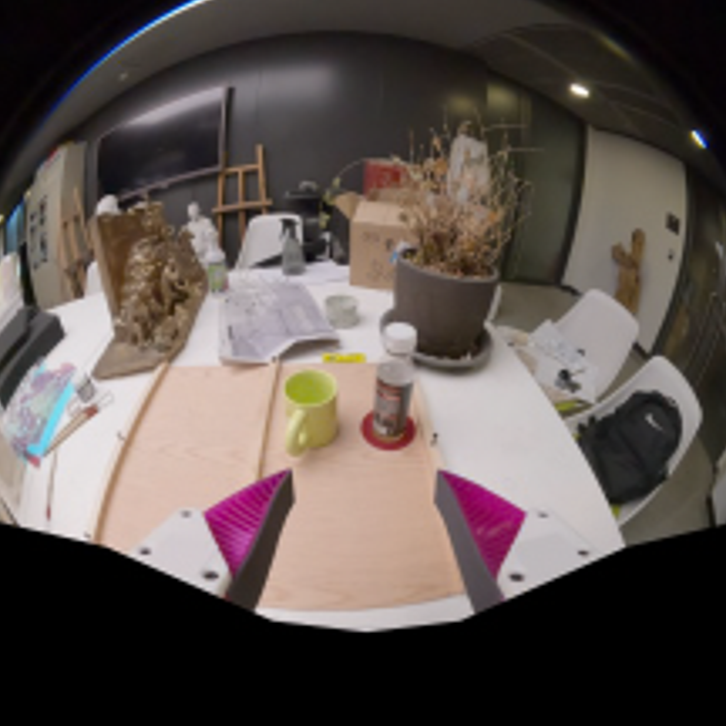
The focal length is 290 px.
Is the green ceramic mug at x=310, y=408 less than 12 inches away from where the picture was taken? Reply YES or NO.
NO
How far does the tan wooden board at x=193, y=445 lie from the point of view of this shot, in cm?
approx. 41.6 centimetres
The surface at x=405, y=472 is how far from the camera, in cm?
approx. 41.2 centimetres
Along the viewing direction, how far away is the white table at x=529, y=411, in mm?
approx. 519 millimetres
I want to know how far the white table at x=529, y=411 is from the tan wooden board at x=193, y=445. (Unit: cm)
approx. 62.8 centimetres
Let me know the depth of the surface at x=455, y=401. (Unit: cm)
approx. 53.9 centimetres
